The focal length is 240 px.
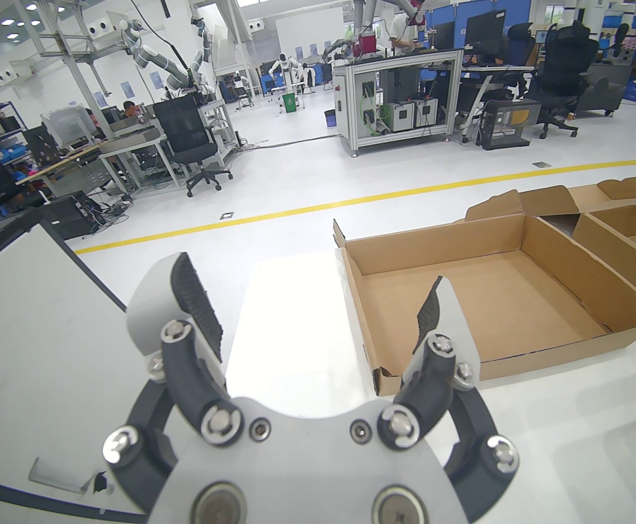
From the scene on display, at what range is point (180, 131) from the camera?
8.831 feet

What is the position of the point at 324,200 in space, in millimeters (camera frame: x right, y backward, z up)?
(137, -2177, 599)

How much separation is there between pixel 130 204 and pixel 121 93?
2454 millimetres

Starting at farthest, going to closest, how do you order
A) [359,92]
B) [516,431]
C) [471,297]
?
[359,92] → [471,297] → [516,431]

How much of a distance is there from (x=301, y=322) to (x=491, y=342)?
256 millimetres

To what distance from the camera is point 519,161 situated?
7.063 feet

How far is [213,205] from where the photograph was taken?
2518mm

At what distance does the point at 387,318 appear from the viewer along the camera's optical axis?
0.346 metres

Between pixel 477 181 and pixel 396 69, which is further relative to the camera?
pixel 396 69

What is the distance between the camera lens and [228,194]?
8.857ft

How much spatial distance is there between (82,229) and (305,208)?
2566mm

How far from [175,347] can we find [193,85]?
14.127ft

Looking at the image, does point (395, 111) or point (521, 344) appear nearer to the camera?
point (521, 344)

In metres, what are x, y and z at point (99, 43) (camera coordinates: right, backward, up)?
(-3.089, -3.063, 3.258)

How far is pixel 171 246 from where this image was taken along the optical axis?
6.581 ft

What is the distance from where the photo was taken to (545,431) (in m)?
0.211

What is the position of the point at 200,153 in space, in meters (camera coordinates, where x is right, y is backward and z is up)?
(-1.272, -2.721, 1.315)

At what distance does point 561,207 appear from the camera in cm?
39.1

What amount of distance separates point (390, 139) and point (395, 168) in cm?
67.9

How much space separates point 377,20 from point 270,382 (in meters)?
3.951

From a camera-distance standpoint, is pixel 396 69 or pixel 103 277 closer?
pixel 103 277

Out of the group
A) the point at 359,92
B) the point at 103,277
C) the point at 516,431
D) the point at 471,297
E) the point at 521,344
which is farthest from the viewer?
the point at 359,92

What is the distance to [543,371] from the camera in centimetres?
25.1
